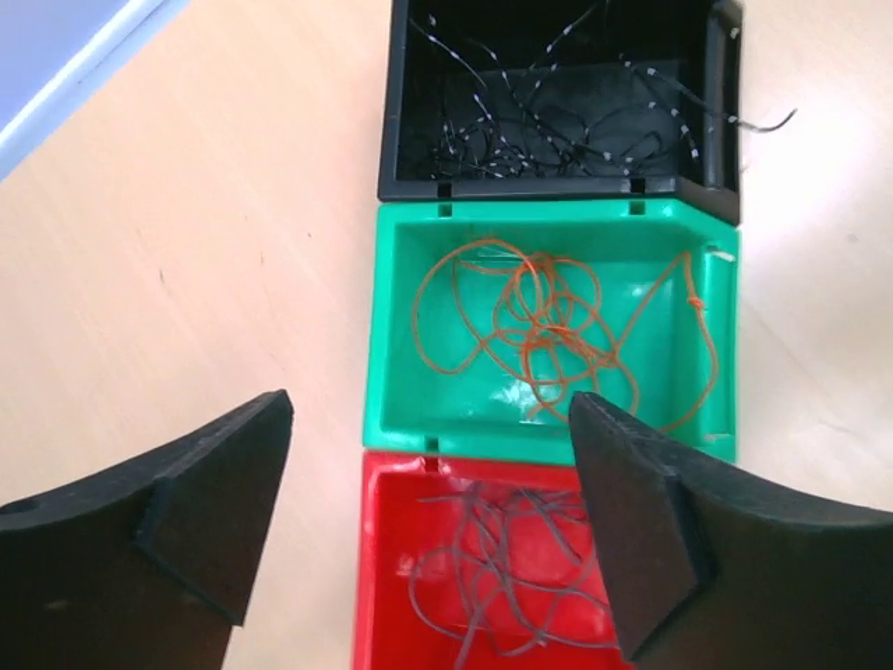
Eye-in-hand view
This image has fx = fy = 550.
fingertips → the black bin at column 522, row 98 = 25.2 cm
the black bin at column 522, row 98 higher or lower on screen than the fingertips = higher
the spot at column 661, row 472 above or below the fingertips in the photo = below
